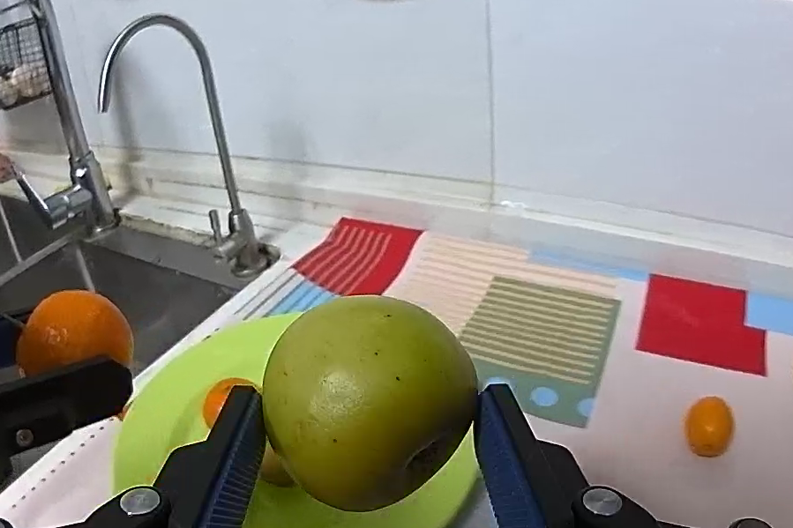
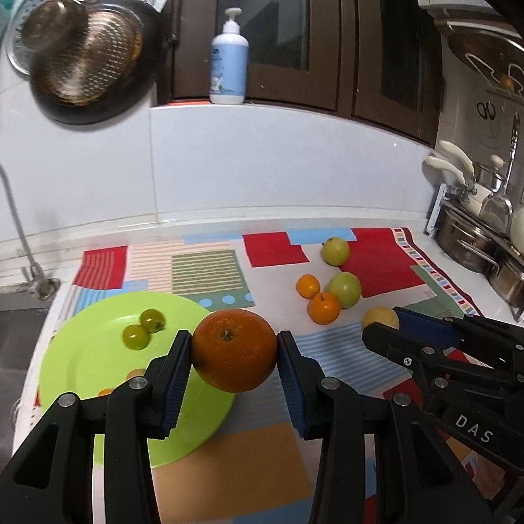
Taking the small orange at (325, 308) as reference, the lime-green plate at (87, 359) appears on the left side in the photo.
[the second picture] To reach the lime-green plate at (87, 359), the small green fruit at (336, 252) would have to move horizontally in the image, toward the left.
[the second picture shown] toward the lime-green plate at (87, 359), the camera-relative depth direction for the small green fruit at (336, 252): closer
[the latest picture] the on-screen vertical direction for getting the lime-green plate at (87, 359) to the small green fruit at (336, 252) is up
